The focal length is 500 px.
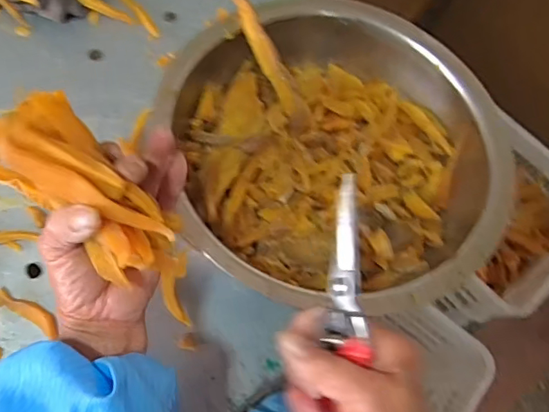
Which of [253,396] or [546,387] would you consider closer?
[253,396]

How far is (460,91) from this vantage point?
49.4 cm

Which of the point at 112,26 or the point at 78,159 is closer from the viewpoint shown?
the point at 78,159

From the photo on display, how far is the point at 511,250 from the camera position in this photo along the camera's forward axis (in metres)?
1.16

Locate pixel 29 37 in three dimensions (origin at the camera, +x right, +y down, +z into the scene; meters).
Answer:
(-0.259, -0.180, 0.486)

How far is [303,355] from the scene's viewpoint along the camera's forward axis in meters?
0.30

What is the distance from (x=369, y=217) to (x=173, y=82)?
0.20 metres

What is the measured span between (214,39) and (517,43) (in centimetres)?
107.2

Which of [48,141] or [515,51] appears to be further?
[515,51]

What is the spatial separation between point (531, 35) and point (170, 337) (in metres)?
1.18

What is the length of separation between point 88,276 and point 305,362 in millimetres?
140

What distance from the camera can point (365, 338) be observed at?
30.5 centimetres

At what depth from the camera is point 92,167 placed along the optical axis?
0.27 meters

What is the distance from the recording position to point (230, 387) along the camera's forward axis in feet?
1.37

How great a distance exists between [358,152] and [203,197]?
0.15 metres

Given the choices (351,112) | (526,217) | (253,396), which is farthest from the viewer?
(526,217)

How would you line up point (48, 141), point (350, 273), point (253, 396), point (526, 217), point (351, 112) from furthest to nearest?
point (526, 217), point (351, 112), point (253, 396), point (350, 273), point (48, 141)

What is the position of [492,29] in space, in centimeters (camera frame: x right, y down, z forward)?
(49.2, -41.7, 133.9)

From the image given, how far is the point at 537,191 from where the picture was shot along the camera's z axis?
48.83 inches

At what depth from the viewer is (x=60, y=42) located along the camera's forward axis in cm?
49.7

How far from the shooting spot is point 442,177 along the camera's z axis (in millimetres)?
494

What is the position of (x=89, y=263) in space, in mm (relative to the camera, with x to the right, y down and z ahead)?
(-116, 36, 295)

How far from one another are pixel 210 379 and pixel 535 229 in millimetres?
1015
